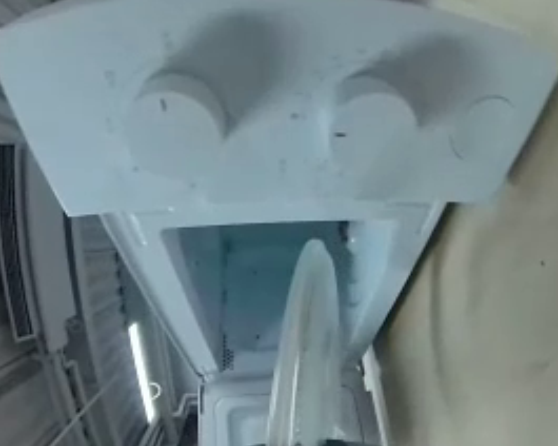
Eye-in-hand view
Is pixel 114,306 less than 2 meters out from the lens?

no

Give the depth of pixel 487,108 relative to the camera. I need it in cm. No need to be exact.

I'd estimate 13 centimeters.

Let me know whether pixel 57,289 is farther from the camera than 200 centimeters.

yes

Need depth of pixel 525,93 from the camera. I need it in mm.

124 millimeters.

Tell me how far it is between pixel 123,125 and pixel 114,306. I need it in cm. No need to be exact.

approx 437 centimeters

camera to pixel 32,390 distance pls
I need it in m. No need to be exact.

It's roughly 2.18 meters from the lens.

